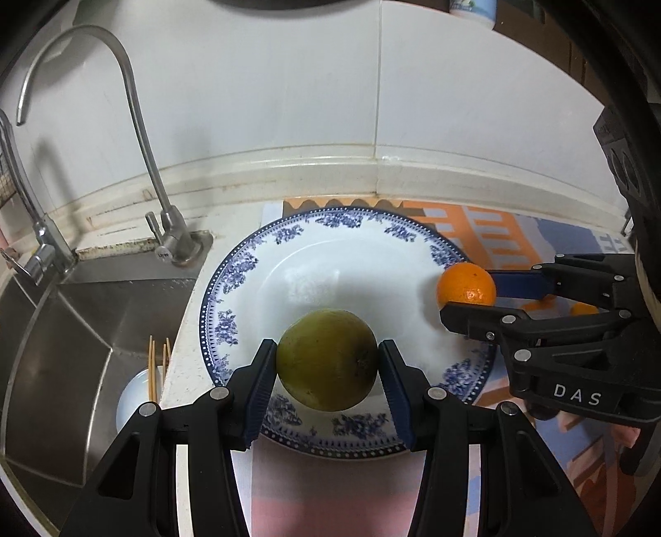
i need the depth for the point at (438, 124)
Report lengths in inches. 9 inches
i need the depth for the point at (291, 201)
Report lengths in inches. 11 inches
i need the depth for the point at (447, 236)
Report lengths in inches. 10 inches
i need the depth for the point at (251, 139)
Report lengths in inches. 10 inches
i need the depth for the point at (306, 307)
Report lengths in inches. 7 inches
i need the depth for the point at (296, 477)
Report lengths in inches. 4 inches
